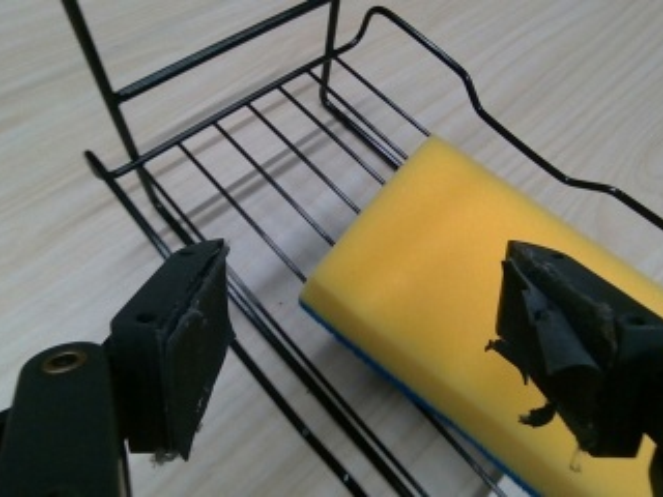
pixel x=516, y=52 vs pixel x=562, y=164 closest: pixel x=562, y=164
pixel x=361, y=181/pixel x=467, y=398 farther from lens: pixel x=361, y=181
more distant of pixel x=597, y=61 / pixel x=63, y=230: pixel x=597, y=61
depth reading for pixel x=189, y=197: 21 cm
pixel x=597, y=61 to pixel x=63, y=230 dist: 32 cm
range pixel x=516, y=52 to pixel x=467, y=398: 24 cm
